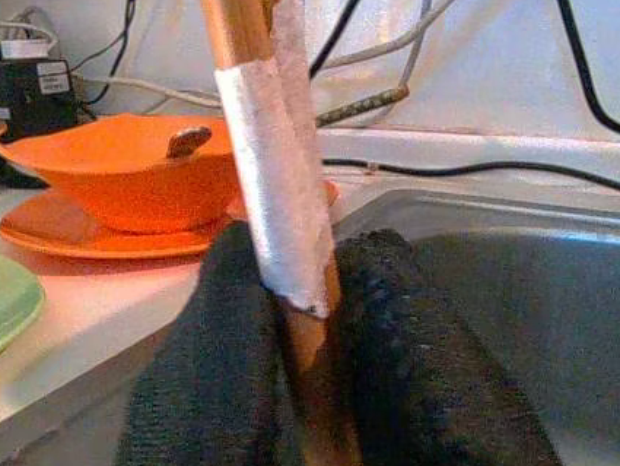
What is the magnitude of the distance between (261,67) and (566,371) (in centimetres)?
38.8

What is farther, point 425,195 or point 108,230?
point 425,195

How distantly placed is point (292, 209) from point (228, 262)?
0.046ft

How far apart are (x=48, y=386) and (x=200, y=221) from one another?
0.18 meters

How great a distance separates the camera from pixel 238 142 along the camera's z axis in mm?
75

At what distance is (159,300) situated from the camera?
0.950 feet

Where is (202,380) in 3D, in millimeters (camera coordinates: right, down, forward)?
(-12, 16, 63)

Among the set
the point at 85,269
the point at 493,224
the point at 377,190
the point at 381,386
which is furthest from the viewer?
the point at 377,190

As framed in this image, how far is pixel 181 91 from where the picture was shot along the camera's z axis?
2.028 feet

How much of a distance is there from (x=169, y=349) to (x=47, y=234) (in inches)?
13.08

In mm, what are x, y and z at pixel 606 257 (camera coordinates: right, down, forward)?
(181, 15, 372)

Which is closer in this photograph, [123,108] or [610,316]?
[610,316]

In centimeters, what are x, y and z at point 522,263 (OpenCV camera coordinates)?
(13.7, 1.9, 39.1)

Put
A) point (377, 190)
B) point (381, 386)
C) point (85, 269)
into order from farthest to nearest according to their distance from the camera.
point (377, 190) > point (85, 269) > point (381, 386)

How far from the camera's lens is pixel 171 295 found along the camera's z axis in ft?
0.97

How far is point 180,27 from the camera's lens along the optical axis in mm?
598

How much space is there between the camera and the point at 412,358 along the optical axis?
0.07 metres

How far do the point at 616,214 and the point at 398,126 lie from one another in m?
0.19

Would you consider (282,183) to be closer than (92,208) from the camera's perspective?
Yes

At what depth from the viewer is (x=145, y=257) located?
0.34 metres

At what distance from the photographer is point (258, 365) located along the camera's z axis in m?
0.07

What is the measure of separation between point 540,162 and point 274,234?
1.388 ft

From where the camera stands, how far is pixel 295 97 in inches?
3.03
